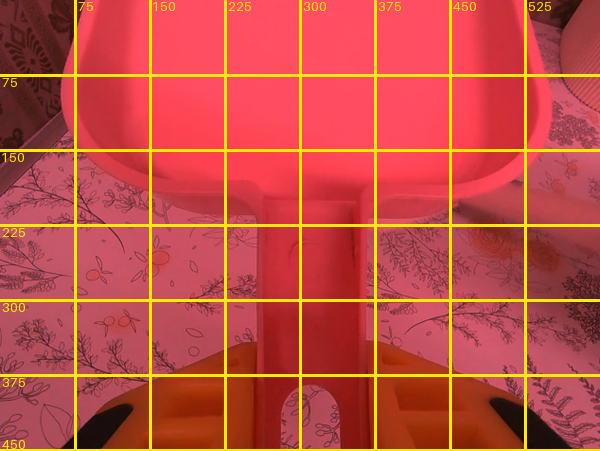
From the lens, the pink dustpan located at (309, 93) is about 13 cm away.
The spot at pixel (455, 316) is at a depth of 25 cm.
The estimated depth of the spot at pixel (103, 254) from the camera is 25 cm.
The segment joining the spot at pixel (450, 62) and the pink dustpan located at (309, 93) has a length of 5 cm.
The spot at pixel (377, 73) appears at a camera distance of 13 cm.
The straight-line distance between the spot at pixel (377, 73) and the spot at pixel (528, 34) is 5 cm.
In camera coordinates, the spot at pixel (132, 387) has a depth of 21 cm.
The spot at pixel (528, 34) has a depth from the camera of 11 cm.
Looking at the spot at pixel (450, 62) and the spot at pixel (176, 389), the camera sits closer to the spot at pixel (176, 389).
